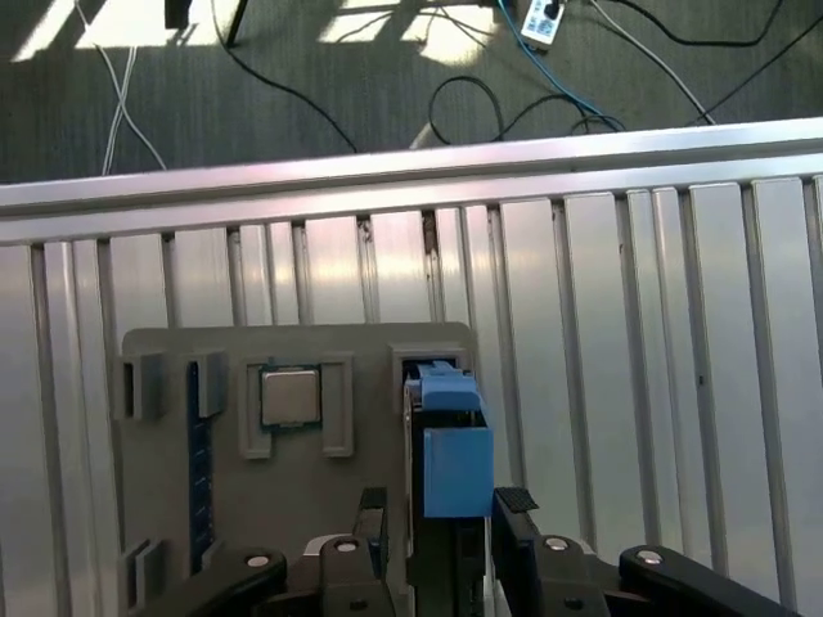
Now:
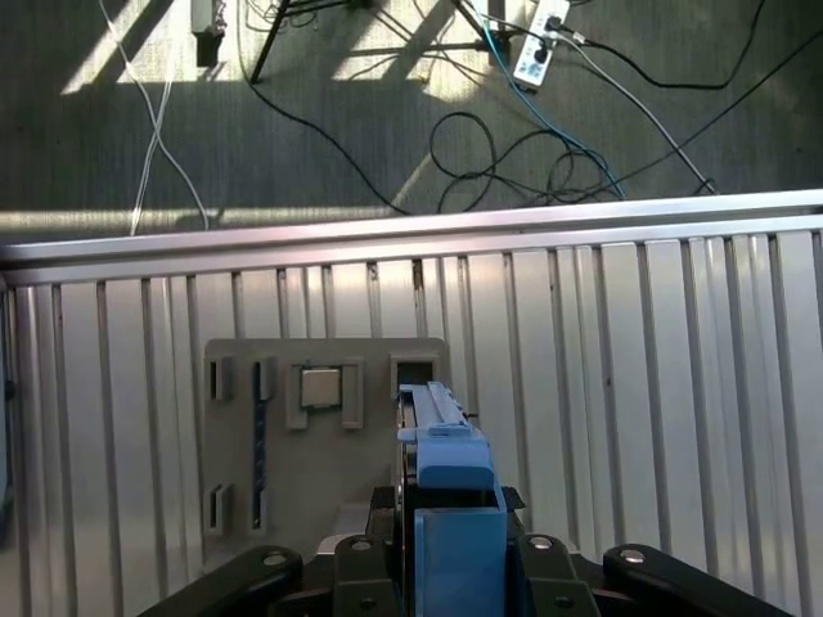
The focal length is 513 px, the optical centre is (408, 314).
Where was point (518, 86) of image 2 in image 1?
[527, 46]
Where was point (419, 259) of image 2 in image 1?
[432, 209]
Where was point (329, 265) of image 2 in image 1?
[303, 221]
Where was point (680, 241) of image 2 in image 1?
[802, 179]
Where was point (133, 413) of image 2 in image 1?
[22, 439]
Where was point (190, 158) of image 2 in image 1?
[161, 133]
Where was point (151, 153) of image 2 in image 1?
[115, 127]
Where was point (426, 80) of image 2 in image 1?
[423, 41]
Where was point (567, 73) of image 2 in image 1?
[581, 31]
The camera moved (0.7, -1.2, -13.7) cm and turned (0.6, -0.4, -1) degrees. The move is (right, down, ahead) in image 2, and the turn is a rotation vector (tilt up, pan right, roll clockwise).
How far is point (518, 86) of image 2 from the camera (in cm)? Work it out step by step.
In image 1: (527, 46)
Lens distortion: small
With the camera's turn undone = (527, 46) rotated by (-0.6, 0.4, 1) degrees = (535, 54)
Parallax in y = 54 - 86 = -32 px
Pixels from centre = 54 - 314 = -260 px
Depth = (focal length * move down - pixels from centre * move ahead) / parallax = (513 * (-1.2) - (-260) * (-13.7)) / (-32) = (-615.6 - 3562) / (-32) = -4177.6 / (-32) = 130.6 cm
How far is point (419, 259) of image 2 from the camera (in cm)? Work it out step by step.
In image 1: (432, 209)
Lens distortion: small
With the camera's turn undone = (432, 209) rotated by (-0.6, 0.4, 1) degrees = (437, 215)
Parallax in y = 215 - 259 = -44 px
Pixels from centre = 215 - 314 = -99 px
Depth = (focal length * move down - pixels from centre * move ahead) / parallax = (513 * (-1.2) - (-99) * (-13.7)) / (-44) = (-615.6 - 1356.3) / (-44) = -1971.9 / (-44) = 44.8 cm
